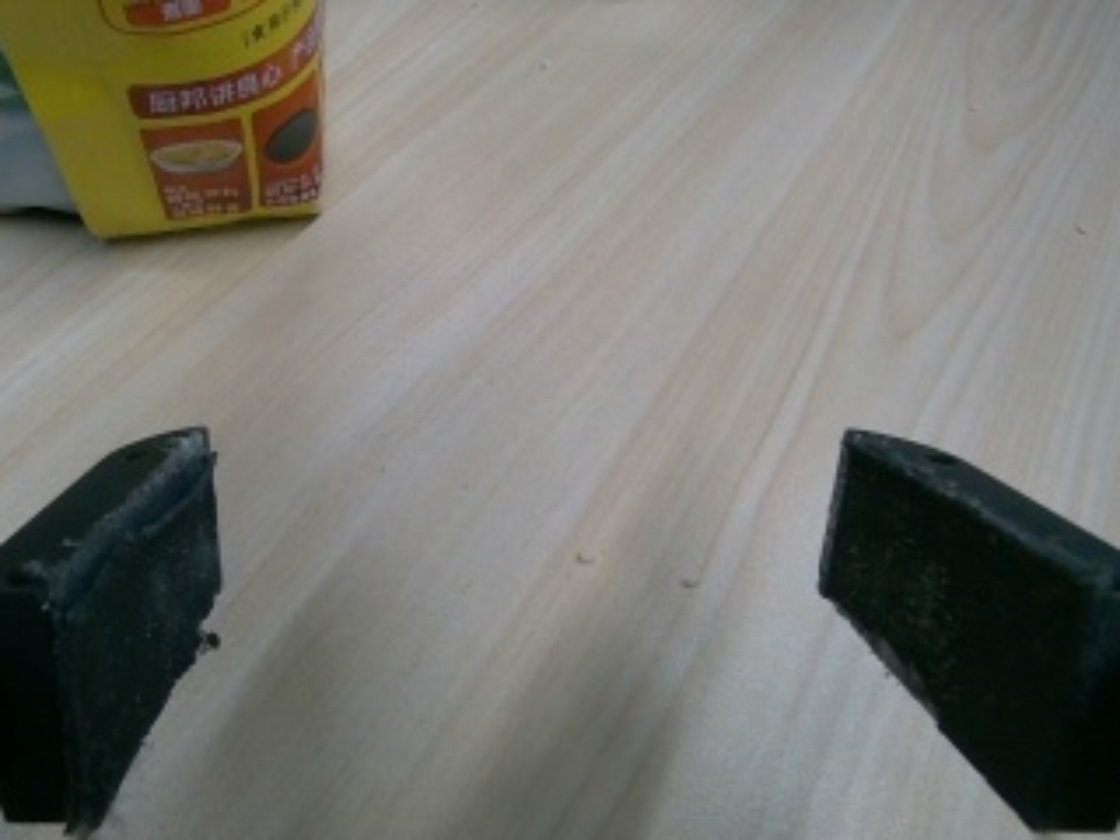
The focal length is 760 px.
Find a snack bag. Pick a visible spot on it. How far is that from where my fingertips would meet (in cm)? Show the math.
Where the fingertips would meet: pixel (520, 470), depth ≈ 11.4 cm
Snack bag: pixel (169, 82), depth ≈ 11.7 cm
Ahead = object depth - fingertip depth = 11.7 - 11.4 = 0.3 cm
Right of the fingertips ≈ -5.4 cm
Down from the fingertips ≈ -6.0 cm
Straight-line distance = √(ahead² + right² + down²) = √(0.3² + (-5.4)² + (-6.0)²) = 8.1 cm
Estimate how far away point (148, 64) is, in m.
0.113
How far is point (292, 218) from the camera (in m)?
0.167
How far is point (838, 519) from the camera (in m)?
0.091
